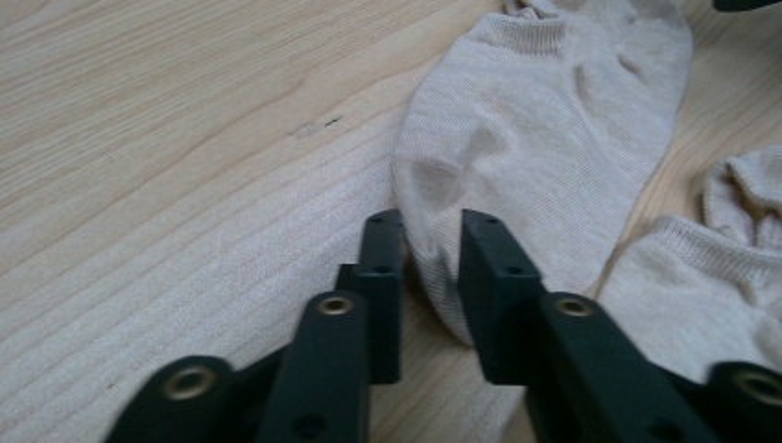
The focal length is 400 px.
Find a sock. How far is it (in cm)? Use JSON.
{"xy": [539, 126], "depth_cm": 12.1}
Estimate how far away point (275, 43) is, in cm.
15.2
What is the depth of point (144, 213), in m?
0.116
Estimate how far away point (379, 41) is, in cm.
15.8
